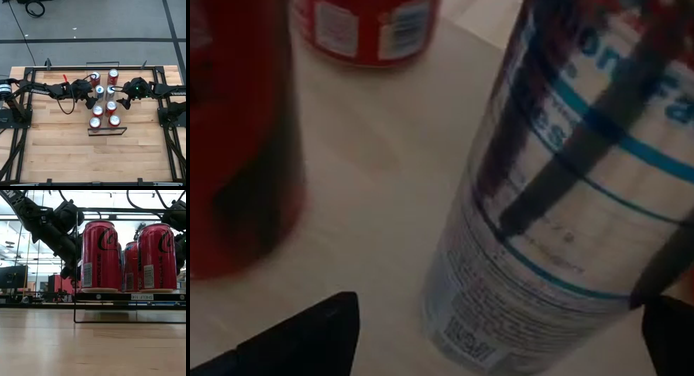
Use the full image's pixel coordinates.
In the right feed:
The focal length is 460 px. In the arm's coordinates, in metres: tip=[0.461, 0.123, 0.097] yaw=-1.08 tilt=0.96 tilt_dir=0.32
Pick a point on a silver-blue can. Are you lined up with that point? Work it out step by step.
Silver-blue can: at (602, 164)
Where the gripper would land if lowered straight down: (507, 317)
Error right in the picture ≈ -0.002 m
Error up in the picture ≈ 0.001 m
Picture right, in the arm's axes = (cos(yaw), sin(yaw)) = (cos(-1.08), sin(-1.08)) = (0.471, -0.882)
Picture up, in the arm's axes = (-sin(yaw), cos(yaw)) = (0.882, 0.471)
Move = error right · picture right + error up · picture up = -0.002 · (0.471, -0.882) + 0.001 · (0.882, 0.471) = (0.000, 0.002) m
New position = tip + move = (0.461, 0.123) + (0.000, 0.002) = (0.461, 0.125) m
Length of the move = √(0.000² + 0.002²) = 0.002 m
Lined up (within 0.02 m)? 0.002 < 0.02, so yes
